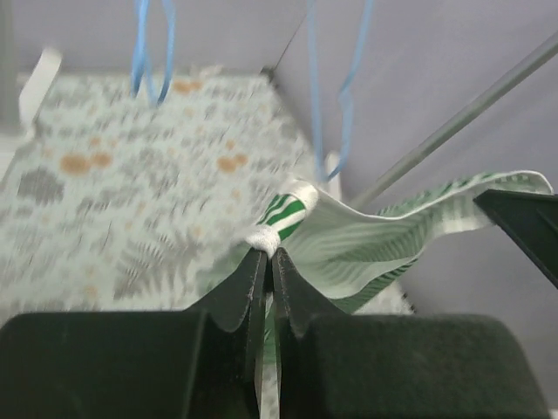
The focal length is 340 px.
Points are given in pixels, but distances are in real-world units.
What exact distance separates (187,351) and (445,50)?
718 millimetres

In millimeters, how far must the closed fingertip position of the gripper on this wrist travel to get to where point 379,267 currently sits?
118

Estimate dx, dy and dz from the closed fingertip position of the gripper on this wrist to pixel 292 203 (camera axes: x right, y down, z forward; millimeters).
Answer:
(11, -22, 6)

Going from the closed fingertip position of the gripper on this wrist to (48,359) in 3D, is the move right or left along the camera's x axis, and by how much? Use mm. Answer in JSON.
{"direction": "left", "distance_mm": 19}

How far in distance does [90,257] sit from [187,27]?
19.18 inches

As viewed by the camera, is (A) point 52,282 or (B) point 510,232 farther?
(A) point 52,282

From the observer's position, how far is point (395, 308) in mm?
708

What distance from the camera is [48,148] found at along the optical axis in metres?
0.519

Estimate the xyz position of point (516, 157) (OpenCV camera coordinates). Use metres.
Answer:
(0.404, -0.091, 0.558)

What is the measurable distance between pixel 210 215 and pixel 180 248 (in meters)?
0.086

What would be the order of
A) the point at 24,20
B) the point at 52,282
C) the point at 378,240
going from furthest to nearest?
the point at 24,20
the point at 52,282
the point at 378,240

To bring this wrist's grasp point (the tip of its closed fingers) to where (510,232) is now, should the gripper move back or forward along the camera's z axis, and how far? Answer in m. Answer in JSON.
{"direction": "forward", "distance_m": 0.090}

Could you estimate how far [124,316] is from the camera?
0.110ft

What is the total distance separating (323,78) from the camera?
2.671ft

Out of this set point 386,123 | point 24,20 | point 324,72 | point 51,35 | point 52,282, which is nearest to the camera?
point 52,282

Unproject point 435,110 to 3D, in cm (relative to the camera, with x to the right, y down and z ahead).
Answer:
(30.8, -19.2, 63.9)

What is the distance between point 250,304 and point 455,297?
738 millimetres

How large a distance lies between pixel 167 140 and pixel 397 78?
0.466 meters

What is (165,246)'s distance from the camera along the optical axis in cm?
53.5

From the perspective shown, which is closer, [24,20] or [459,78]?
[24,20]

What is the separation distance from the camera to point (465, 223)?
25.1cm

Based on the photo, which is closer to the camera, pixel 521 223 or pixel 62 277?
pixel 521 223

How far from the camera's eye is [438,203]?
245 mm

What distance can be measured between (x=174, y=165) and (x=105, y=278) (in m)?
0.234

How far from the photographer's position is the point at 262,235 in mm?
138

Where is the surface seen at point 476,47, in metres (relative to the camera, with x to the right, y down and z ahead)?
(0.342, -0.276, 0.566)

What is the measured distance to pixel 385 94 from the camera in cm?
70.6
